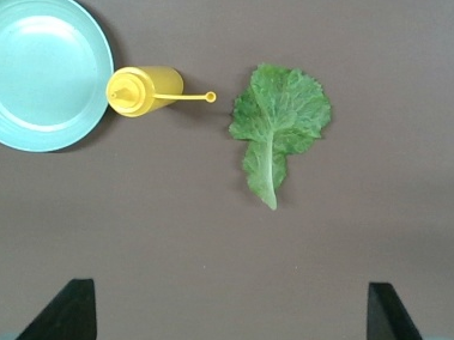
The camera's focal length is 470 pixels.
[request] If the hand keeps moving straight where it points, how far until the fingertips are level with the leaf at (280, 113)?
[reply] approximately 41.0 centimetres
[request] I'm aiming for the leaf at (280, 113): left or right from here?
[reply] right
